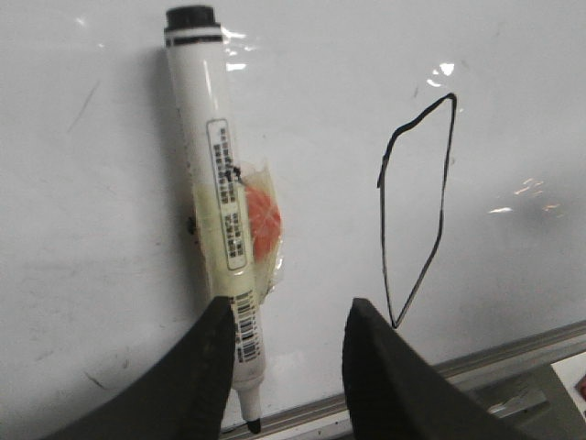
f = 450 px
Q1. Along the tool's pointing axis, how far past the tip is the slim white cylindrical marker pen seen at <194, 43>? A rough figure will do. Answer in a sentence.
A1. Projected onto the approach axis, the distance from the fingertips to the slim white cylindrical marker pen seen at <194, 43> comes to 3 cm.

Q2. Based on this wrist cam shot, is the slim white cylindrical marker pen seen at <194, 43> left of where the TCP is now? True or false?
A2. True

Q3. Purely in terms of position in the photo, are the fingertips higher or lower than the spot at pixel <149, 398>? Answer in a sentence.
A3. In the photo, the fingertips appear higher than the spot at pixel <149, 398>.

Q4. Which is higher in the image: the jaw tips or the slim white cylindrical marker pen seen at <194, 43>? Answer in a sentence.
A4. In the image, the slim white cylindrical marker pen seen at <194, 43> appears higher than the jaw tips.

